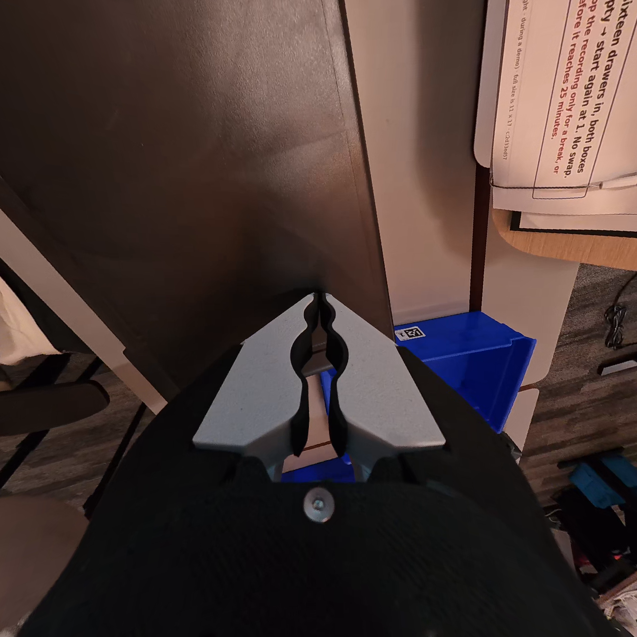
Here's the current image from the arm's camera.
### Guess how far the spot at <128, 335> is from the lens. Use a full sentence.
Measured from the camera, the spot at <128, 335> is 152 millimetres away.

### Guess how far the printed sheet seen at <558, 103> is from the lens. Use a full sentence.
Measured from the camera, the printed sheet seen at <558, 103> is 190 millimetres away.

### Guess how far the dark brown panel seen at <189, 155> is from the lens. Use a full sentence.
Measured from the camera, the dark brown panel seen at <189, 155> is 111 millimetres away.

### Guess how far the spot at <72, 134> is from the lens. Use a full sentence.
Measured from the camera, the spot at <72, 134> is 103 millimetres away.

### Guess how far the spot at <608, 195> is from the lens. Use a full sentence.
Measured from the camera, the spot at <608, 195> is 200 millimetres away.

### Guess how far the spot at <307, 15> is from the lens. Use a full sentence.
Measured from the camera, the spot at <307, 15> is 95 millimetres away.

